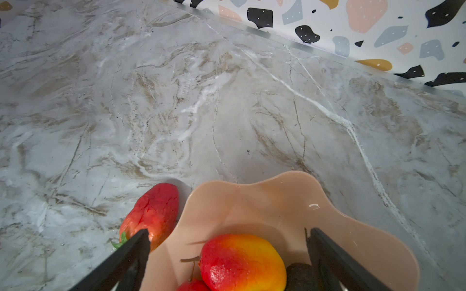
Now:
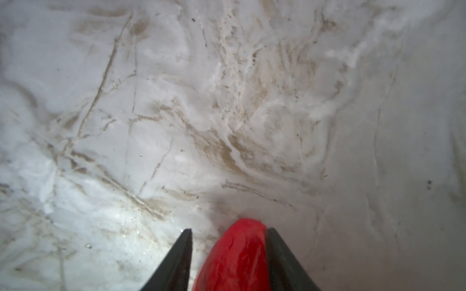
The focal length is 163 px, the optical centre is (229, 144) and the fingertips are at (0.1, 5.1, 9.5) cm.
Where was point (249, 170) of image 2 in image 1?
[150, 175]
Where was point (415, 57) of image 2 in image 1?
[224, 99]
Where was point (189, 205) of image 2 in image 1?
[119, 203]
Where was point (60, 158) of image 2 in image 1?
[49, 199]
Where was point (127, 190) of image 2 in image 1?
[85, 205]
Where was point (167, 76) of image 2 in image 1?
[106, 144]
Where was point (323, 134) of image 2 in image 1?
[186, 145]
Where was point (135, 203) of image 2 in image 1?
[89, 211]
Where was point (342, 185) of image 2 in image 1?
[201, 167]
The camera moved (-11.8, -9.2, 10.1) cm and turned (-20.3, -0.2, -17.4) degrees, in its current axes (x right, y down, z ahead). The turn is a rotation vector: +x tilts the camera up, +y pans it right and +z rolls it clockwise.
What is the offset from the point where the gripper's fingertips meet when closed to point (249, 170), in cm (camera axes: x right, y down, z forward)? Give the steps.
Match in image 1: (150, 175)
Lens distortion: small
With the camera's turn undone = (150, 175) rotated by (20.3, 0.2, 17.4) degrees = (152, 92)
Parallax in x = 152 - 249 = -97 px
Pixels from centre = 152 - 229 = -77 px
Depth = (focal length * move right - pixels from centre * move ahead) / parallax = (163 * (-11.8) - (-77) * 10.1) / (-97) = (-1923.4 - (-777.7)) / (-97) = -1145.7 / (-97) = 11.8 cm
Right of the camera ≈ 1.4 cm
Down from the camera ≈ 1.7 cm
Offset = (right, down, depth) - fingertips = (1.4, 1.7, 11.8) - (0.1, 5.1, 9.5) = (1.3, -3.4, 2.3) cm
If I closed now, would that point be between the fingertips? no
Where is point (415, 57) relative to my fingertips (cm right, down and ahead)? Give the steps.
Match in image 1: (224, 99)
Lens distortion: small
With the camera's turn undone = (224, 99) rotated by (20.3, 0.2, 17.4) degrees = (250, 29)
Parallax in x = 250 - 415 = -165 px
Pixels from centre = 250 - 229 = 21 px
Depth = (focal length * move right - pixels from centre * move ahead) / parallax = (163 * (-11.8) - 21 * 10.1) / (-165) = (-1923.4 - 212.1) / (-165) = -2135.5 / (-165) = 12.9 cm
Right of the camera ≈ 14.8 cm
Down from the camera ≈ -6.5 cm
Offset = (right, down, depth) - fingertips = (14.8, -6.5, 12.9) - (0.1, 5.1, 9.5) = (14.7, -11.6, 3.4) cm
If I closed now, would that point be between the fingertips? no
